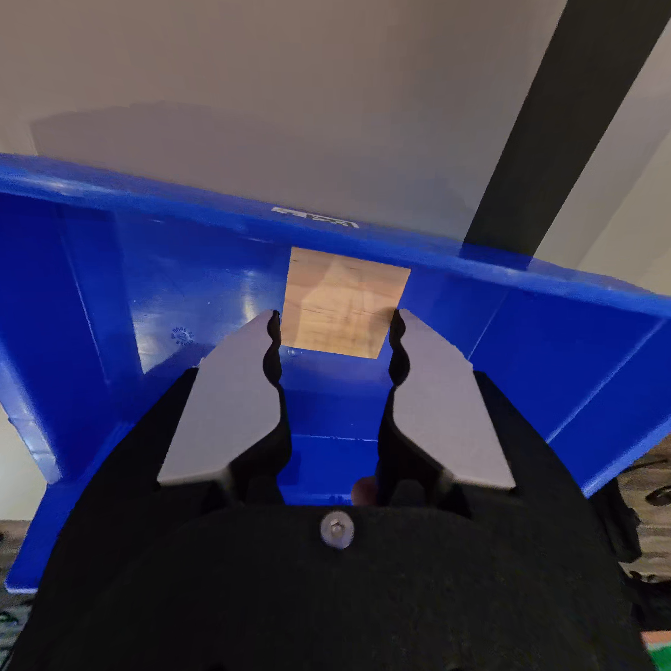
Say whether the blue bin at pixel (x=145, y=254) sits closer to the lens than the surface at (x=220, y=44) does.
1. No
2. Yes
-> 1. No
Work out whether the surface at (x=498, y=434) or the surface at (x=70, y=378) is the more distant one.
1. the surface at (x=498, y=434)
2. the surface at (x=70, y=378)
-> 2. the surface at (x=70, y=378)
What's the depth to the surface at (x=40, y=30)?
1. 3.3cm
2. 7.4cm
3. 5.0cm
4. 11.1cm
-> 4. 11.1cm
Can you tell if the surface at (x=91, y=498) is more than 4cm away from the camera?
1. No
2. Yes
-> 2. Yes
